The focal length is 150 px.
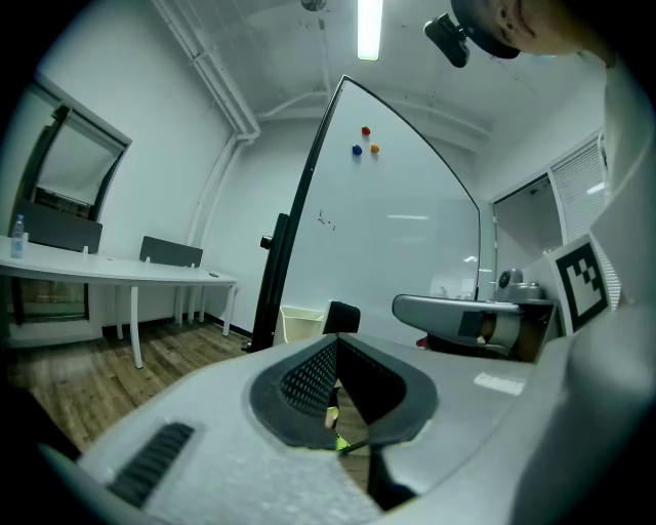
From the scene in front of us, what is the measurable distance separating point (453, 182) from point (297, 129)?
2.373 m

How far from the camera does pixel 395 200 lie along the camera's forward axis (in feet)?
1.345

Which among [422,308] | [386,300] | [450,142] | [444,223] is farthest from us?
[450,142]

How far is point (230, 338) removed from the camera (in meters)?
1.661

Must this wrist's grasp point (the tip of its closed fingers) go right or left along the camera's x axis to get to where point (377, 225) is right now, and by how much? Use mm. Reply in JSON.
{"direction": "right", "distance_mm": 109}

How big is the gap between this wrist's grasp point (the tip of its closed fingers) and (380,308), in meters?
0.310

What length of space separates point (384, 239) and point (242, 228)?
79.31 inches

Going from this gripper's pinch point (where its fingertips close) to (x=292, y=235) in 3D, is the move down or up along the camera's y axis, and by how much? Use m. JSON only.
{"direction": "up", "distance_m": 0.100}

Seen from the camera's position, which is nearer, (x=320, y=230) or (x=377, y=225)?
(x=320, y=230)

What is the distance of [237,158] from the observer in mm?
1893

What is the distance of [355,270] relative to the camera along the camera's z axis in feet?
1.145

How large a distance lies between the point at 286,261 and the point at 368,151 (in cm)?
36.7

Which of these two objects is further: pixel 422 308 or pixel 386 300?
pixel 386 300

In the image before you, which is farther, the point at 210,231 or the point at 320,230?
the point at 210,231

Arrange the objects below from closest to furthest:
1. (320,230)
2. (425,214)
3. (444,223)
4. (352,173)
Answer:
(320,230) < (352,173) < (425,214) < (444,223)

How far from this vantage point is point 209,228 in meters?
1.836

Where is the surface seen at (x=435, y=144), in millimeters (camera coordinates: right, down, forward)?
(1550, -1739, 1741)

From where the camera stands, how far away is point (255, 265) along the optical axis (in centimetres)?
185.4

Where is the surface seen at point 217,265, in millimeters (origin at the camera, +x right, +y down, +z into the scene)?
(-1557, 73, 1842)

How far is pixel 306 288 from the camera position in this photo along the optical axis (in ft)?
0.987

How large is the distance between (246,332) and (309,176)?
2.204 meters

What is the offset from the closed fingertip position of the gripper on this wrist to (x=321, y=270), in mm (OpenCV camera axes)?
(-29, -32, 204)

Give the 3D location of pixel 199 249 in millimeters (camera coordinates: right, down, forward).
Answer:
(-1731, -132, 1665)

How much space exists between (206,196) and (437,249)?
2467 millimetres

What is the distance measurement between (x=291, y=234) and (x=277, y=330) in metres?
0.177

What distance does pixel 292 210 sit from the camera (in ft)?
0.943

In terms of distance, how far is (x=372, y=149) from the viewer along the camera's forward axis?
0.373 metres
